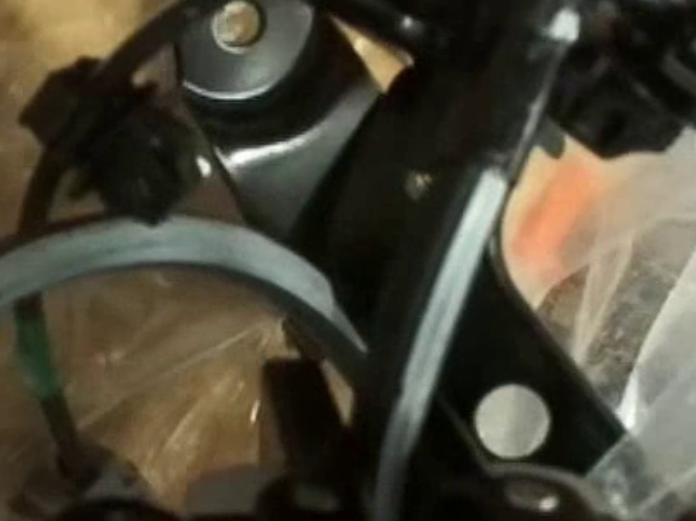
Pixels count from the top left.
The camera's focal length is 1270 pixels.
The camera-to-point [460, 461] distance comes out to 143 millimetres.
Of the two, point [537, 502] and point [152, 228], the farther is point [152, 228].
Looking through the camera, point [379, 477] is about 146 millimetres away.
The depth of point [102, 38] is 186 millimetres.
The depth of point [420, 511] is 147 millimetres.
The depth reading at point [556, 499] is 132 millimetres.
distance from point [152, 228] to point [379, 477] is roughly 48 millimetres
